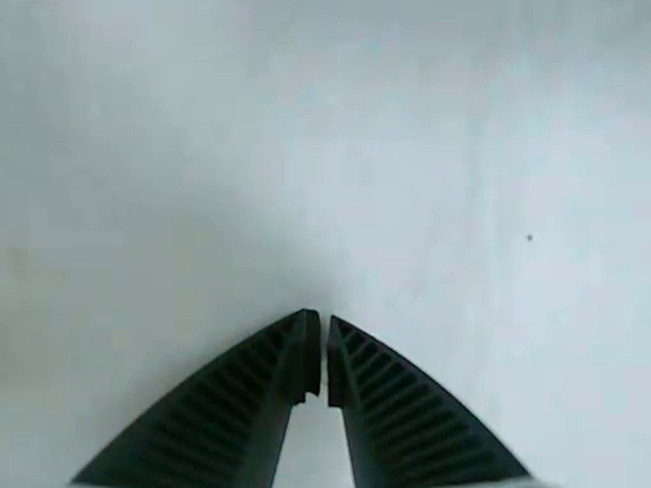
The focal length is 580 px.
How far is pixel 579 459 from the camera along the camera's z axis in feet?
0.42

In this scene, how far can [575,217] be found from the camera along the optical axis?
0.12 metres

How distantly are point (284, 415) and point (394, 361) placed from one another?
2.3 cm

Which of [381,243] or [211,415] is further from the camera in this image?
[381,243]

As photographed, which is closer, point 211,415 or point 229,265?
point 211,415

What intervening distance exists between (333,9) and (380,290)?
0.06 meters

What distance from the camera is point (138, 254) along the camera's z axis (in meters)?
0.12

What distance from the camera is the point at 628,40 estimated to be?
11.3 cm

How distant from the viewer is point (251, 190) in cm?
11.5

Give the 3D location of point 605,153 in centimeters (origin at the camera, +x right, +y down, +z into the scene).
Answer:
(5.7, -1.8, 11.6)

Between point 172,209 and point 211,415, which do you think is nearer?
point 211,415

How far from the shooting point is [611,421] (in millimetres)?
127

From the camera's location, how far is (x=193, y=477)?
8.3 cm

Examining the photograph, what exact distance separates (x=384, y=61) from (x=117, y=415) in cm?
9.0

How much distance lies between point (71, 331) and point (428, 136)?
0.08 metres

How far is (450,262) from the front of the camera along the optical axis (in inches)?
4.68

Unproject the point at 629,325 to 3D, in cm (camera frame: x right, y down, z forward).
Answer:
(6.6, 1.8, 12.3)

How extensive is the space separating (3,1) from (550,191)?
0.361 feet

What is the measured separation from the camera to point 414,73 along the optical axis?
11.2 centimetres

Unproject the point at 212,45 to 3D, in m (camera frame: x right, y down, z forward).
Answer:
(-0.021, -0.037, 0.110)

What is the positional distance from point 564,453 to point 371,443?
0.203ft
